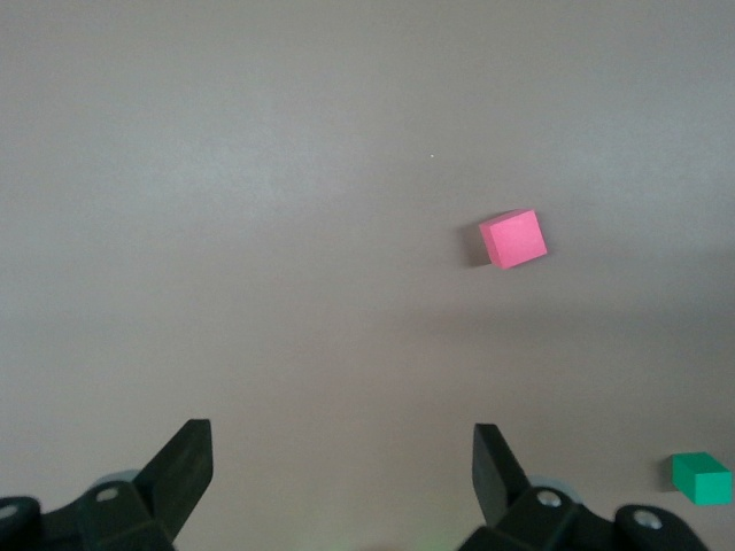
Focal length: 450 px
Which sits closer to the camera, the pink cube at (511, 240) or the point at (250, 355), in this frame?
It looks like the pink cube at (511, 240) is nearer.
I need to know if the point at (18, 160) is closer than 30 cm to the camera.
No
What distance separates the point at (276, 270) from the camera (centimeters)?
It's roughly 64.0 cm from the lens.
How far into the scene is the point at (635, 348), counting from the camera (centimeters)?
Roughly 64.3 cm.
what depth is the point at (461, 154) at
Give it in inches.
Estimated at 23.8 in.
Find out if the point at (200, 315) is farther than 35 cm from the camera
Yes
